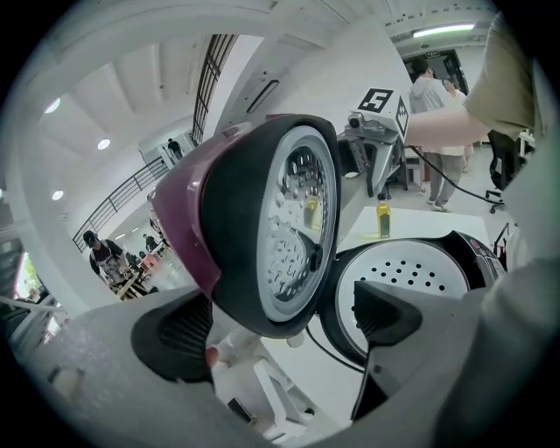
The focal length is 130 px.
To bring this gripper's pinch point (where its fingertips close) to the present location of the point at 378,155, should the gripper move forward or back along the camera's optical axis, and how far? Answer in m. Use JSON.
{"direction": "forward", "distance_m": 0.036}

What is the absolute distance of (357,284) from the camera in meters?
0.094

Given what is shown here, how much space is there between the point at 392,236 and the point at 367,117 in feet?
1.549

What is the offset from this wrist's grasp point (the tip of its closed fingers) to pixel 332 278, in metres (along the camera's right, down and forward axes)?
(0.094, 0.063, 0.130)

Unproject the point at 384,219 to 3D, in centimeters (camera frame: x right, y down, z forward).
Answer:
(36.9, -0.4, 40.3)

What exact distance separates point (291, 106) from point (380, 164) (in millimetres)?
3294

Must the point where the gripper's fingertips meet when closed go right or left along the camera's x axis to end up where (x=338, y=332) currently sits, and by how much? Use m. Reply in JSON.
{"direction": "right", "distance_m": 0.081}

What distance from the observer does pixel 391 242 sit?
0.230 metres

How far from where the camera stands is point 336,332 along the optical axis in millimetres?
162

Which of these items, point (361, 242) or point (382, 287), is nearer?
point (382, 287)

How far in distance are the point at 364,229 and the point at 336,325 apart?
1.627 feet

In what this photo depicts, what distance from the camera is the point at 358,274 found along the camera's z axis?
9.58 inches

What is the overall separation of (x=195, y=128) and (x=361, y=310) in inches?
227.16

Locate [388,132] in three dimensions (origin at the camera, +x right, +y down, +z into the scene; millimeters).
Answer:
(161, -132, 143)

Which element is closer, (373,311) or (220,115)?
(373,311)

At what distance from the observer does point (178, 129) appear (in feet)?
11.685

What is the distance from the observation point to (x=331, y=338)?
16.1 centimetres

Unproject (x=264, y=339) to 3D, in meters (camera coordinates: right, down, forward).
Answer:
(-0.057, 0.403, 0.354)

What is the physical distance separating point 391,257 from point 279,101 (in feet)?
11.775

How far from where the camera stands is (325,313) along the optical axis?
0.640 ft

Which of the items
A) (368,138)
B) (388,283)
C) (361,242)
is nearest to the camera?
(368,138)

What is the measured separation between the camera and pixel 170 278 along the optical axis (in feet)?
7.696

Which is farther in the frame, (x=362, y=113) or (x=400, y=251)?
(x=400, y=251)

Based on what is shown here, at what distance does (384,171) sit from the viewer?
135 millimetres

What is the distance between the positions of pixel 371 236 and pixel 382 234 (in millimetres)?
56

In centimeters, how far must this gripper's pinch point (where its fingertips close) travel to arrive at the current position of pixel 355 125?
24.6

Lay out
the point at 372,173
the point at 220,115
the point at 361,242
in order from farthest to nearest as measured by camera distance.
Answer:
the point at 220,115 → the point at 361,242 → the point at 372,173
